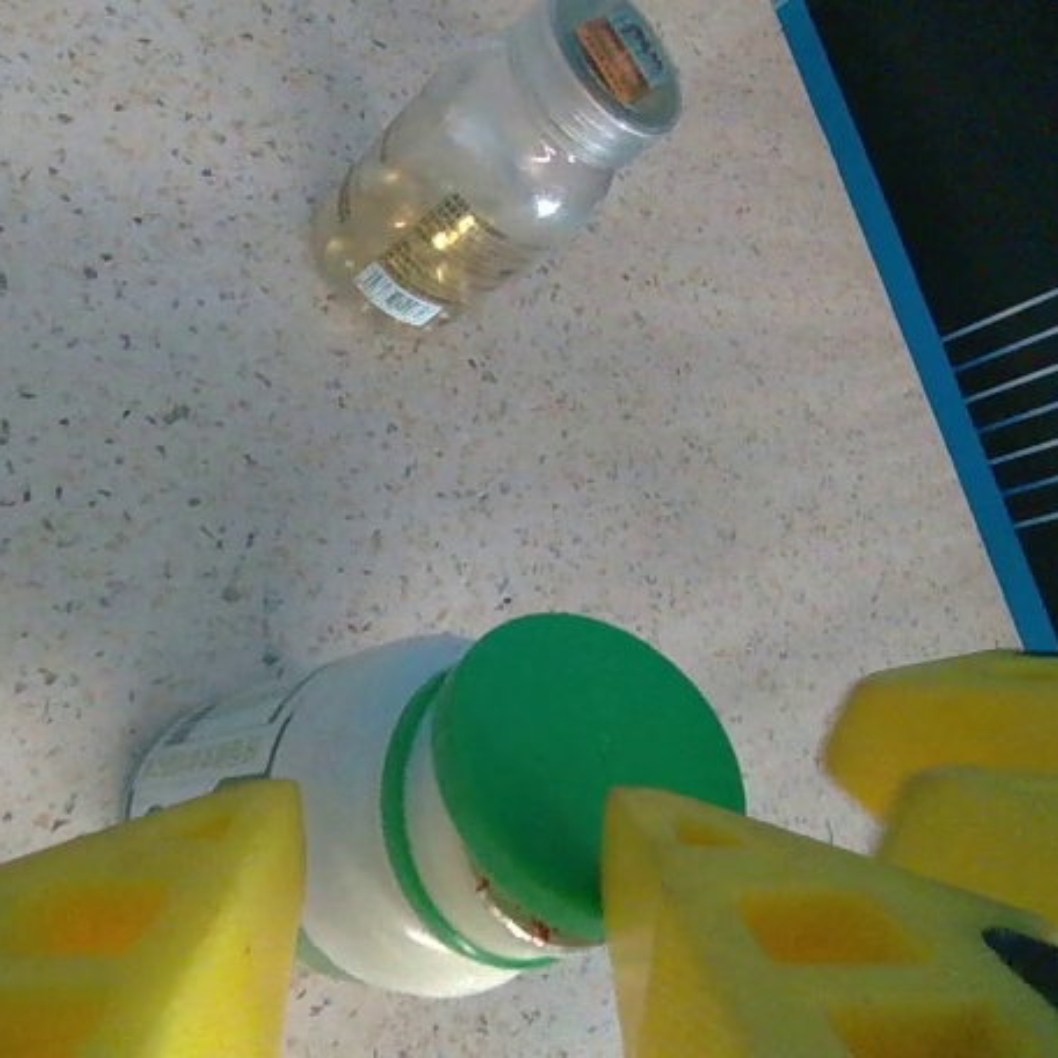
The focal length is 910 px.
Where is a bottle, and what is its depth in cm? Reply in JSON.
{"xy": [497, 163], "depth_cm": 20.1}
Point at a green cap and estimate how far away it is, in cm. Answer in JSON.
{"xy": [560, 711], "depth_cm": 10.7}
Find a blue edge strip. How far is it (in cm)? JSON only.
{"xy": [1028, 611], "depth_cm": 47.0}
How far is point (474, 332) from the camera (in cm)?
27.9
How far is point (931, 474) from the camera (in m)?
0.43
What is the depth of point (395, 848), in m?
0.11
